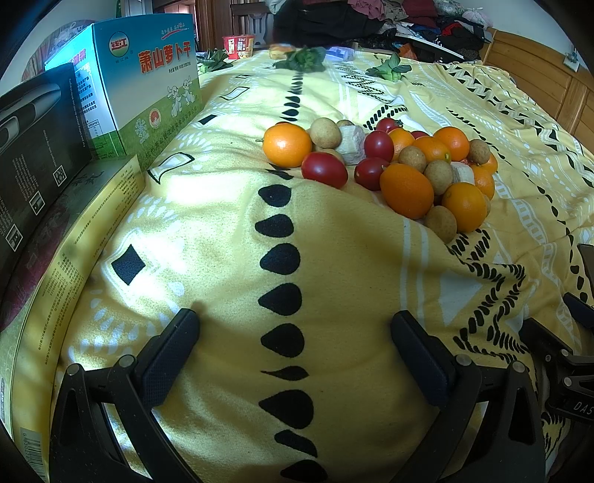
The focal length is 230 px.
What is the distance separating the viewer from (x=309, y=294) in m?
0.09

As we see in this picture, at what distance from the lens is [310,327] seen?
79mm

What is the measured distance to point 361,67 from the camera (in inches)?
21.39

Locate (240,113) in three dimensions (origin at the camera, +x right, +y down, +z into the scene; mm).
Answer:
(-59, -140, 204)

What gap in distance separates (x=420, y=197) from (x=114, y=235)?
0.19 m

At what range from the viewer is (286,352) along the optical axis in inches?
2.94

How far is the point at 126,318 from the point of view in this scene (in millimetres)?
83

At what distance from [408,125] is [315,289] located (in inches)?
9.27

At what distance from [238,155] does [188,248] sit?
8.2 cm

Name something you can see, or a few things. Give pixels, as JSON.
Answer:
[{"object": "red cup", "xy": [238, 46]}]

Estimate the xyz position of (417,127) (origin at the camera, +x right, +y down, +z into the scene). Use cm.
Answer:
(14.0, -14.0, 21.2)

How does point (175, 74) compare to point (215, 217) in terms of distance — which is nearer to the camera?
point (215, 217)

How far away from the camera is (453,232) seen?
0.387ft

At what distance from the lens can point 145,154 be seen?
0.513 ft

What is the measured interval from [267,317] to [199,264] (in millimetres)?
42

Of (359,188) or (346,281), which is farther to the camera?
(359,188)

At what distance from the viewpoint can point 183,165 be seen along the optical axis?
0.14m

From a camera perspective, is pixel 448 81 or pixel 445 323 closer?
pixel 445 323
